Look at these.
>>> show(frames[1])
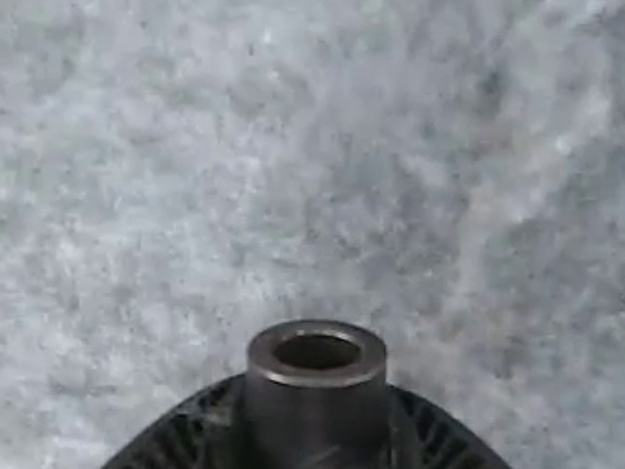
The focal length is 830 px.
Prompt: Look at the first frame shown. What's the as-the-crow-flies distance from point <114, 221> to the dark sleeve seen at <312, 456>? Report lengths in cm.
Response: 5.4 cm.

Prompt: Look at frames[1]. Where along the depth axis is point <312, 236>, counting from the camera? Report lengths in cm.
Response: 13.6 cm.

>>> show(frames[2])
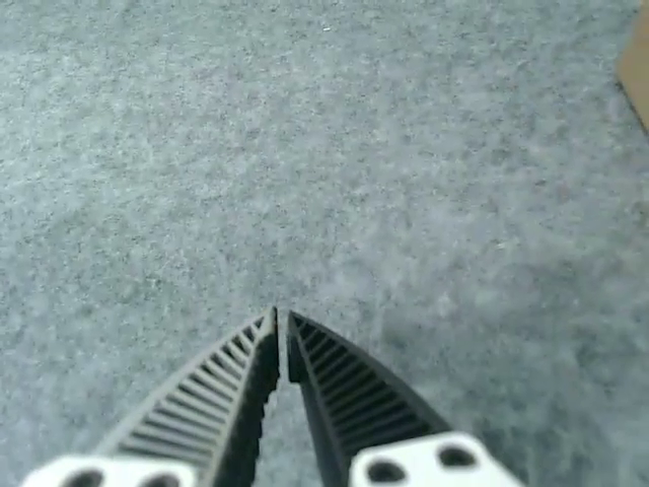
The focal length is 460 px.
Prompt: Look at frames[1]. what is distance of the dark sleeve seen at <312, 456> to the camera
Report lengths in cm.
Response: 10.9 cm.

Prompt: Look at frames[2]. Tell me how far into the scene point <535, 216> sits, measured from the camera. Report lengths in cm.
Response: 19.7 cm.

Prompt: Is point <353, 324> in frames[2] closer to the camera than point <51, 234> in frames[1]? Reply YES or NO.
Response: NO.

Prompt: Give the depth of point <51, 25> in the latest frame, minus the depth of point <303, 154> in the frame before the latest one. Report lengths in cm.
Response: 20.8 cm.

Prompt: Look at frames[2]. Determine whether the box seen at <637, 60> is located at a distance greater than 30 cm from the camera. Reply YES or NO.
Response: NO.

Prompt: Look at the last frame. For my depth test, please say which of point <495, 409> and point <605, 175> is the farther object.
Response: Point <605, 175>.

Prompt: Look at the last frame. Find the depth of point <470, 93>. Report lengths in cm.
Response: 24.4 cm.

